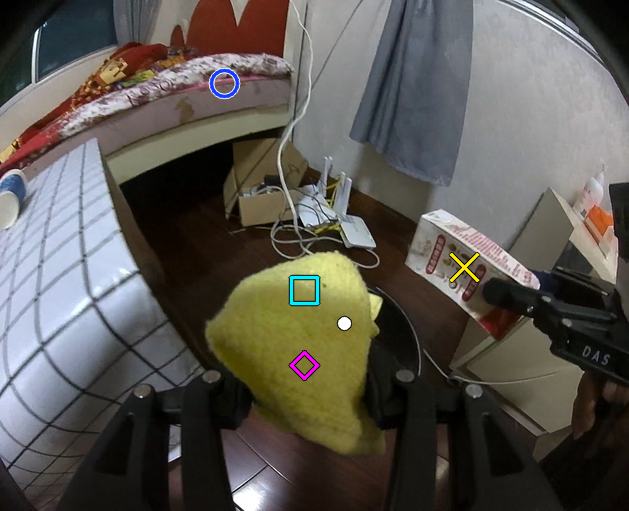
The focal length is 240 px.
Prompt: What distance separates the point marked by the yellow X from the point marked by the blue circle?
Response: ~0.785 m

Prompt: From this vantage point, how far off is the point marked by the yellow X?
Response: ~0.144 m

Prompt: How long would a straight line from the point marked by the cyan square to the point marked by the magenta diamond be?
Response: ~0.024 m

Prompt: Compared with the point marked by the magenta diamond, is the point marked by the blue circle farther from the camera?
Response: Yes

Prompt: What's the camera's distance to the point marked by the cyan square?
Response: ~0.078 m

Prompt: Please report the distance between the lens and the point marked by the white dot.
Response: ~0.081 m

